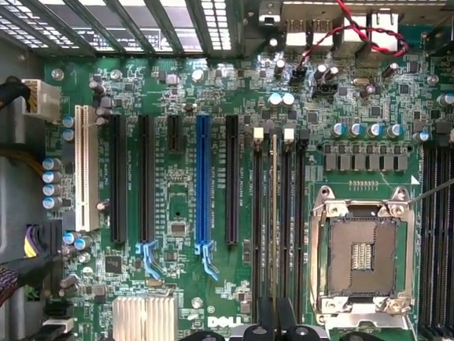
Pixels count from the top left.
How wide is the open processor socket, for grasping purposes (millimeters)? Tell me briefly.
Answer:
Roughly 77mm.
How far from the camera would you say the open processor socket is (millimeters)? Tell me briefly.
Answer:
It's about 229mm away.
